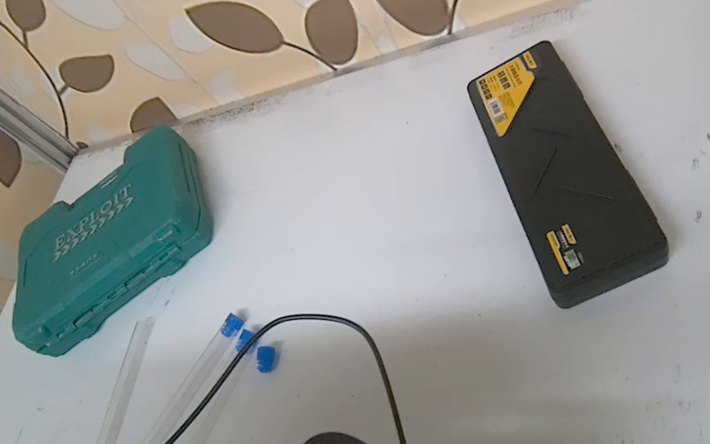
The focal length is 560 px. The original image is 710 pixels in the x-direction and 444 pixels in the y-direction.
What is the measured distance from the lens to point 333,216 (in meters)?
0.602

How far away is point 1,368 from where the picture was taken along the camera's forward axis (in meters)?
0.747

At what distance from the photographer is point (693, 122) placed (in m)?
0.449

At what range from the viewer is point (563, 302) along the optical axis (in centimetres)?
41.2

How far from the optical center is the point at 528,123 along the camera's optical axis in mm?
500

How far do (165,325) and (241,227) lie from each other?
129 mm

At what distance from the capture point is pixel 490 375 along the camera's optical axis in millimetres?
420

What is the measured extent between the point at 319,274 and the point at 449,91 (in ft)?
0.766

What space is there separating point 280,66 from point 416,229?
0.330 metres

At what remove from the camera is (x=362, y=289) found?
0.528 meters

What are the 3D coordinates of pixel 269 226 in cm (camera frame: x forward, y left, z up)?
(64.2, 9.0, -0.6)

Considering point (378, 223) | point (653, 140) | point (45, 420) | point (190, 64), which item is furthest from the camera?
point (190, 64)

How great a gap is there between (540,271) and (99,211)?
546 mm

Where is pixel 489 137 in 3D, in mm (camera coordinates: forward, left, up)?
(515, -127, 71)

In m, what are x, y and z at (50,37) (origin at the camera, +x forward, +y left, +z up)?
(0.789, 0.387, 0.219)

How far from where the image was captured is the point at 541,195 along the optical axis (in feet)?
1.485

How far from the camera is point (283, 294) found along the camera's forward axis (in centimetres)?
57.6

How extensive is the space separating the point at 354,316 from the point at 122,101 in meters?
0.530

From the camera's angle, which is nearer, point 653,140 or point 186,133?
point 653,140

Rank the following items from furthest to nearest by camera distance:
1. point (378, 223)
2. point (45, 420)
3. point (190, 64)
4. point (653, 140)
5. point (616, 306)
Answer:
point (190, 64) → point (45, 420) → point (378, 223) → point (653, 140) → point (616, 306)

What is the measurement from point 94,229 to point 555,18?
0.576m

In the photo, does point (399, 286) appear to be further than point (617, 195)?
Yes

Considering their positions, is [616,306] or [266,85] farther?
[266,85]
